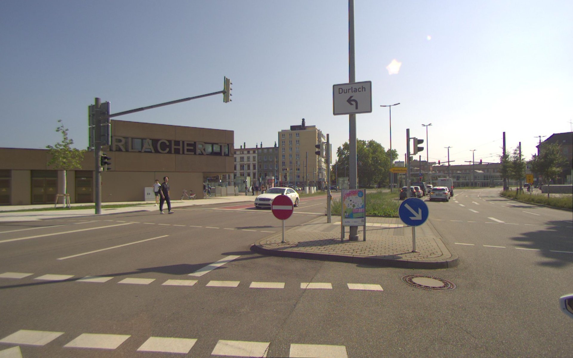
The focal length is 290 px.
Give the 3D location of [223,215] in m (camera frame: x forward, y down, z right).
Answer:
(13.40, 1.53, -2.97)

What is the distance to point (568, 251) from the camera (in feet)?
22.3

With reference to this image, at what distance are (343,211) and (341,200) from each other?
27 centimetres

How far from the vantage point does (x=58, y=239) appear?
753 cm

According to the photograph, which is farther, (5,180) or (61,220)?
(5,180)

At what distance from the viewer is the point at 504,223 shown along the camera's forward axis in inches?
457

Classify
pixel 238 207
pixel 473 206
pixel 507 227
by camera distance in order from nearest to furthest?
1. pixel 507 227
2. pixel 238 207
3. pixel 473 206

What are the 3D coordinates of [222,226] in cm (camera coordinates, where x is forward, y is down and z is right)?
(1006, 150, -228)

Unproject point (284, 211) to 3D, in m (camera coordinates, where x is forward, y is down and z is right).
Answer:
(7.07, 0.69, -0.10)

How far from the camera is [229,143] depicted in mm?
33696

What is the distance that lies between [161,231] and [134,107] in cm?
913

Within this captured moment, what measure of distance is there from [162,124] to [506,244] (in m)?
29.9

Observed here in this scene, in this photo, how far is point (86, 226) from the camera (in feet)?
31.8

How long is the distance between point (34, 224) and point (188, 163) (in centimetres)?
2125

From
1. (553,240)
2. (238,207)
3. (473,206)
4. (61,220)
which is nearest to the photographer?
(553,240)

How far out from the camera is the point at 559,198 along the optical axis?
21.8m

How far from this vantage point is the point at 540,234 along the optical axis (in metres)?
9.26

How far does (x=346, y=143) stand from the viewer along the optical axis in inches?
293

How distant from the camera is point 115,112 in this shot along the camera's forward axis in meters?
15.8

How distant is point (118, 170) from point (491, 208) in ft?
100

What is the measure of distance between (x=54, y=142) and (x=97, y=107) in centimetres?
634

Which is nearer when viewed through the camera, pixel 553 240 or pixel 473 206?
pixel 553 240

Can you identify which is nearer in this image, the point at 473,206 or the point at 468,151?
the point at 468,151
